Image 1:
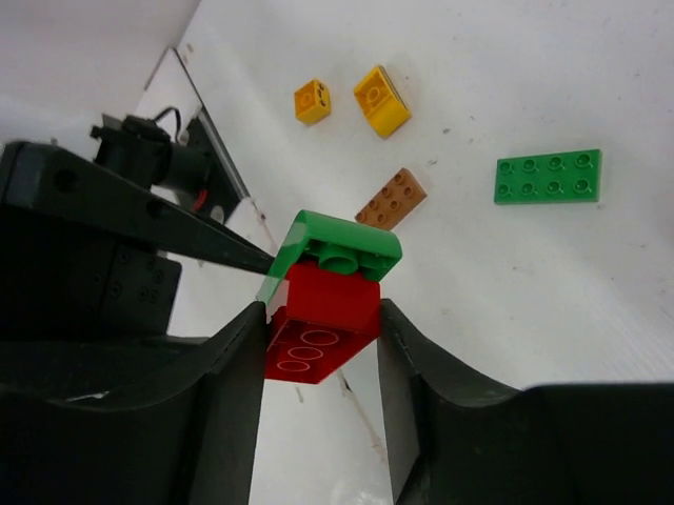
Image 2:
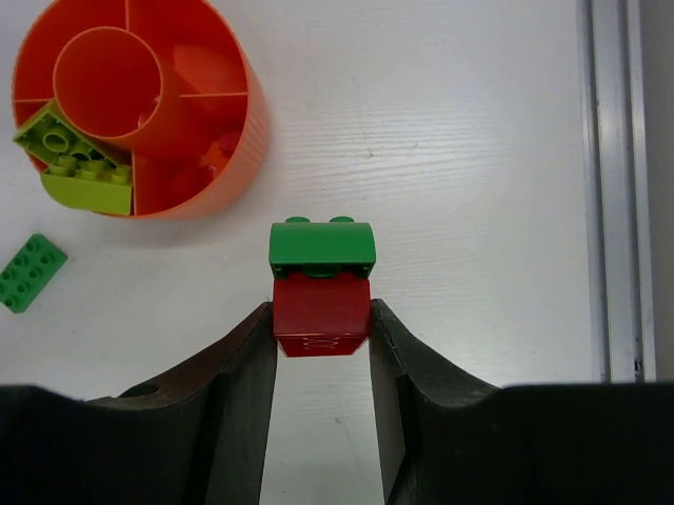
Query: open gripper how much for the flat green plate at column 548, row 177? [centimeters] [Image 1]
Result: Approx. 3 cm.
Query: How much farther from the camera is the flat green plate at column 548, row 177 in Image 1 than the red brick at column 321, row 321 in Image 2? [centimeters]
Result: 14 cm.
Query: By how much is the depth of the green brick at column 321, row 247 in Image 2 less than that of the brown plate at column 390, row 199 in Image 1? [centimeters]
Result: 23 cm.
